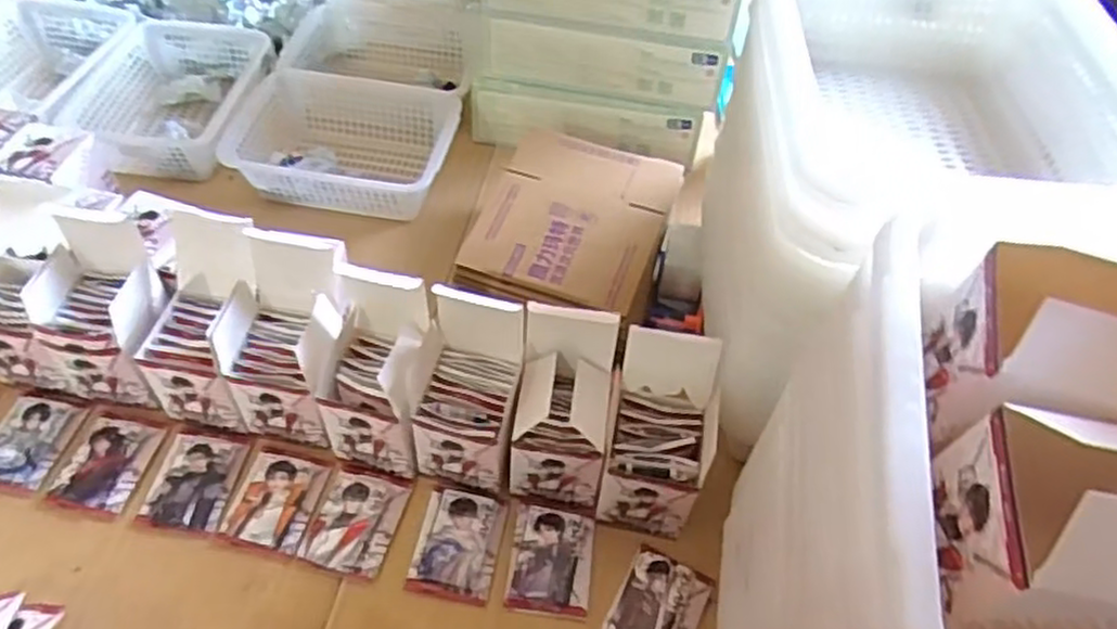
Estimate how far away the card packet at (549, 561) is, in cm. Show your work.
Edge pixels: (559, 509), (544, 613)
True span ≈ 9.5 cm
Span in pixels = √((559 − 544)² + (613 − 509)²) = 105 px
Focal length ≈ 790 px
Depth = focal length × true span ÷ span in pixels = 790 × 9.5 ÷ 105 = 71.5 cm
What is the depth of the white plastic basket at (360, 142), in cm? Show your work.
Edge pixels: (228, 126), (445, 158)
True span ≈ 28.4 cm
Span in pixels = √((445 − 228)² + (158 − 126)²) = 219 px
Depth = focal length × true span ÷ span in pixels = 790 × 28.4 ÷ 219 = 102.4 cm
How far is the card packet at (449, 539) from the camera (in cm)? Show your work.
Edge pixels: (468, 492), (446, 598)
True span ≈ 9.8 cm
Span in pixels = √((468 − 446)² + (598 − 492)²) = 108 px
Depth = focal length × true span ÷ span in pixels = 790 × 9.8 ÷ 108 = 71.7 cm
